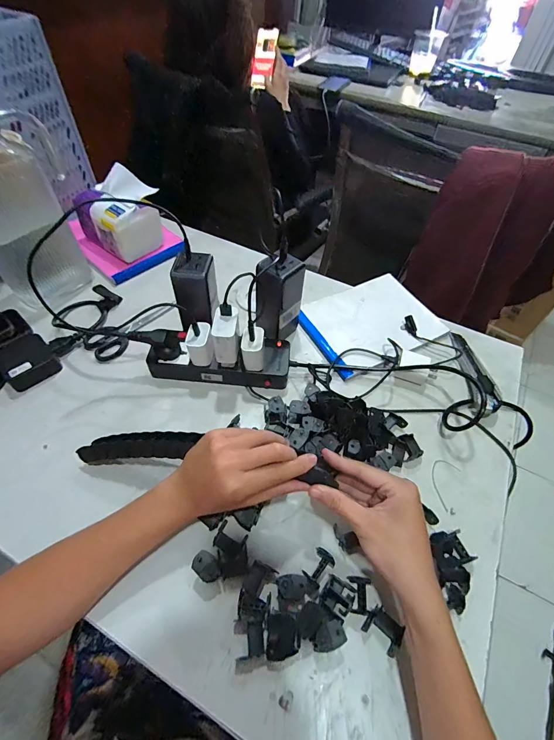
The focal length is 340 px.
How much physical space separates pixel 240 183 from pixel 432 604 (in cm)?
102.9

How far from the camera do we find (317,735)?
0.295 metres

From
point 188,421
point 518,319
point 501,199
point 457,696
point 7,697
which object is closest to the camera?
point 457,696

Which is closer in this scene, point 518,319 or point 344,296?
point 344,296

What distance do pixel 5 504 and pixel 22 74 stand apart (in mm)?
679

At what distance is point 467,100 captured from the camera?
126.8 centimetres

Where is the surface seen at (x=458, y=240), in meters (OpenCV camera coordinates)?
(0.367, -0.263, 0.692)

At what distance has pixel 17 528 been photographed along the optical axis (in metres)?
0.380

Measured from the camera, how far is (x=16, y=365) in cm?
48.1

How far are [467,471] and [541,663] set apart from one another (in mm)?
1040

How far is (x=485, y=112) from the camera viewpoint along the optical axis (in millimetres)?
1249

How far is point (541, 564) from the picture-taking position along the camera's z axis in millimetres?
1120

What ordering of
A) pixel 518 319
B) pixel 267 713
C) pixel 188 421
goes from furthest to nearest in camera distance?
pixel 518 319
pixel 188 421
pixel 267 713

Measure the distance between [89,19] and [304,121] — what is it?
699 mm

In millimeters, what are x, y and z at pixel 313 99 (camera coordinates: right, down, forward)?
(142, -1044, 1323)

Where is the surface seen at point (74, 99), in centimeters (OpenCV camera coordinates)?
(-58.5, -78.1, 98.7)

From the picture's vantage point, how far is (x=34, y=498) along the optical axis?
0.402 meters

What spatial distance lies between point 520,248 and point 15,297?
944 mm

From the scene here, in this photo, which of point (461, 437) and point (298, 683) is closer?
point (298, 683)

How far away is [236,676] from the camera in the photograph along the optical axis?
315mm

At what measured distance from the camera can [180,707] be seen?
0.460 m

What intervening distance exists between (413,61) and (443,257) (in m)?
1.306

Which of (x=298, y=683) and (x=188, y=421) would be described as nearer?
(x=298, y=683)
